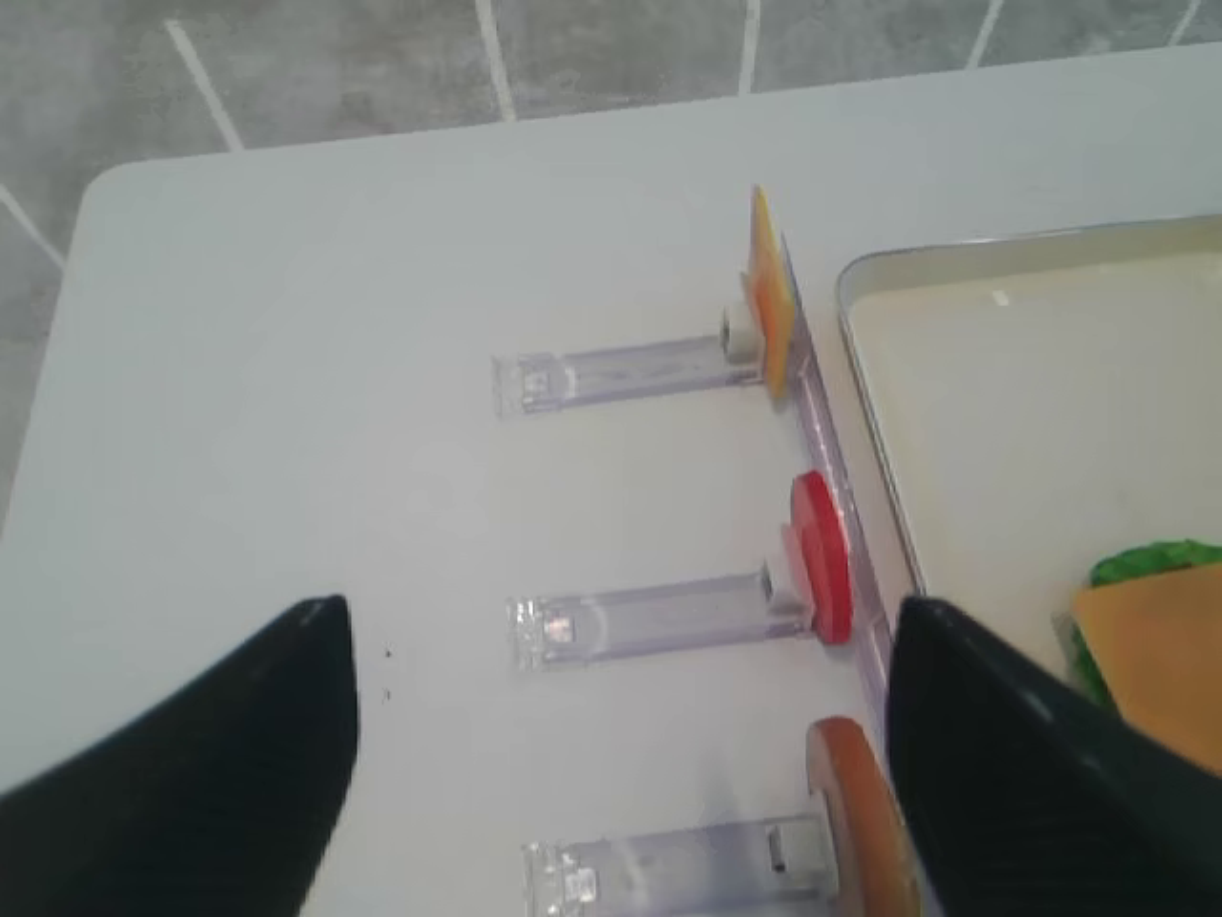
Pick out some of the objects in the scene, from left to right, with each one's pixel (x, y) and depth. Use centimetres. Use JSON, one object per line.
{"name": "clear plastic tube", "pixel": [527, 383], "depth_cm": 53.7}
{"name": "clear plastic tube", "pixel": [547, 631], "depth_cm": 46.5}
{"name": "clear plastic tube", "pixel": [745, 864], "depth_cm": 40.9}
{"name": "red disc", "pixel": [814, 516], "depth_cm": 40.5}
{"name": "orange bread slice", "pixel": [875, 858], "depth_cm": 32.2}
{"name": "beige tray", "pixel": [1039, 409], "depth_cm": 51.3}
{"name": "green lettuce", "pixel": [1152, 558], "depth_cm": 44.7}

